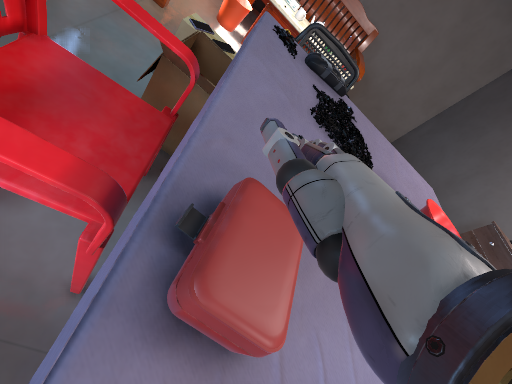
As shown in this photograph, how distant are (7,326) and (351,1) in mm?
4448

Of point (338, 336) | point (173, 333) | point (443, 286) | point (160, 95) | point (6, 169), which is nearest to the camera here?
point (443, 286)

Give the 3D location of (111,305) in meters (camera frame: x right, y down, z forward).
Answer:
(-0.144, 0.113, 0.252)

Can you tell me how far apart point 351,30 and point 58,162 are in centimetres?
428.3

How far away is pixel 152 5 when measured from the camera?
1.95 m

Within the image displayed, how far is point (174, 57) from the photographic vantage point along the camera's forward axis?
902 millimetres

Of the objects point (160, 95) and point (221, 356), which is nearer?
point (221, 356)

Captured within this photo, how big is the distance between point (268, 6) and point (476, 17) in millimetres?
3026

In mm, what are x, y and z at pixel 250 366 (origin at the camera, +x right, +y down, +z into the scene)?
(-7, 217, 314)

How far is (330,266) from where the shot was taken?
0.09 m

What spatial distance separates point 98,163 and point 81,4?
143.7cm

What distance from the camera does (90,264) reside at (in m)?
0.64

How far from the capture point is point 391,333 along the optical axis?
0.211 ft

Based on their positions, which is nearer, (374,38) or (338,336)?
(338,336)

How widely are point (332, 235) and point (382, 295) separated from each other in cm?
3.0

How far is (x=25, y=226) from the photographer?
82.6cm

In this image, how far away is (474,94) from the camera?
3983 mm

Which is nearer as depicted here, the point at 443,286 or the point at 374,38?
the point at 443,286

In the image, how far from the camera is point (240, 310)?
0.26m

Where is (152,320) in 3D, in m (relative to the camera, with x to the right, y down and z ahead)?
(-0.110, 0.137, 0.268)

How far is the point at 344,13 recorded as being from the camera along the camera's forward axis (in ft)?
11.47

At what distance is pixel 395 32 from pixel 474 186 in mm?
2390

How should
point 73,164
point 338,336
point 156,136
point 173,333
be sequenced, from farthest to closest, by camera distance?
point 156,136
point 338,336
point 73,164
point 173,333
